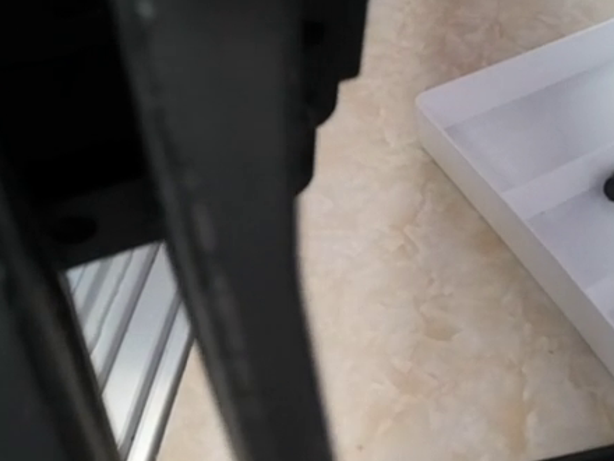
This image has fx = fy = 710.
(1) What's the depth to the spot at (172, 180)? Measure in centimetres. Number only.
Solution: 6.4
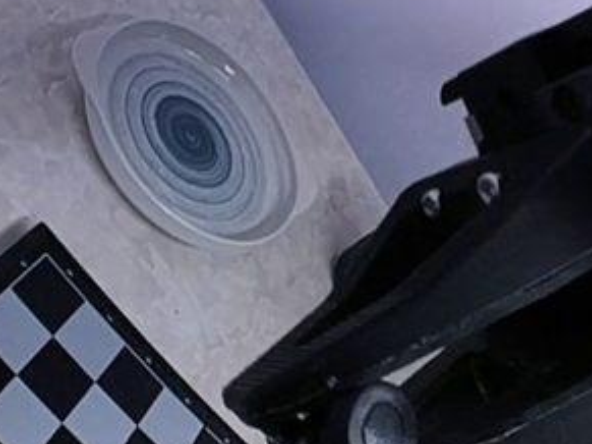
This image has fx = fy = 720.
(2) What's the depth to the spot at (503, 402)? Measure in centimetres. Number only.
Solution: 11.9
